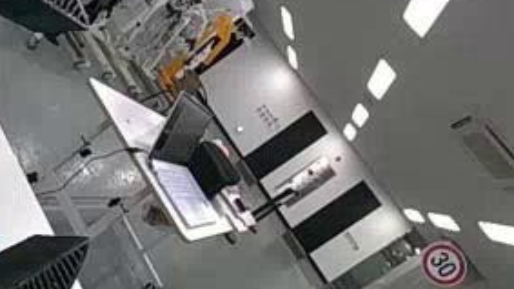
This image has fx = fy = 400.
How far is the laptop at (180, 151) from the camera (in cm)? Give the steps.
Actual size: about 37.8 cm
Endpoints: (177, 99), (186, 224)
Size in pixels = sqrt((186 - 177)^2 + (224 - 99)^2) = 125 px
Depth = focal length * actual size / size in pixels = 400 * 37.8 / 125 = 121.0 cm
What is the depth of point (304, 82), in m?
8.610
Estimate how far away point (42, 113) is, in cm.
246.7
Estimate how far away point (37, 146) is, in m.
2.175
